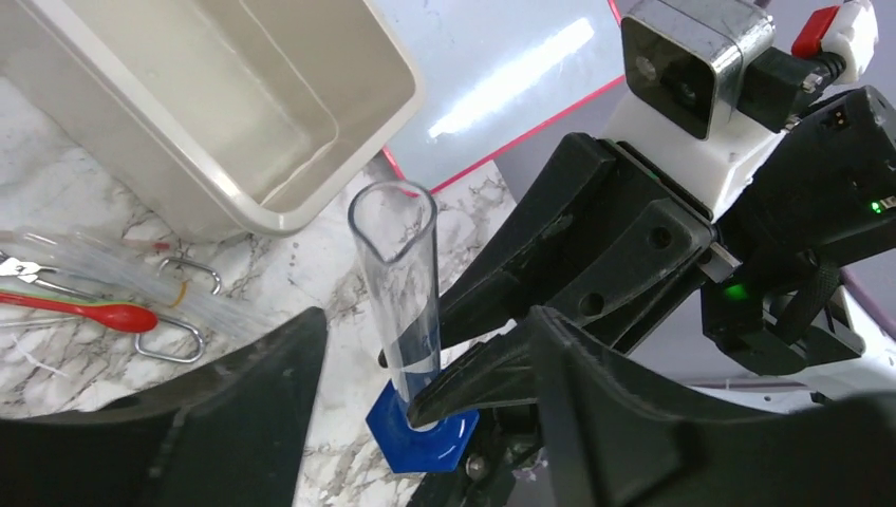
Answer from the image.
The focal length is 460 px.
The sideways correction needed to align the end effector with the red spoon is 213 millimetres to the left.
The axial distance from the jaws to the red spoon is 88 millimetres.
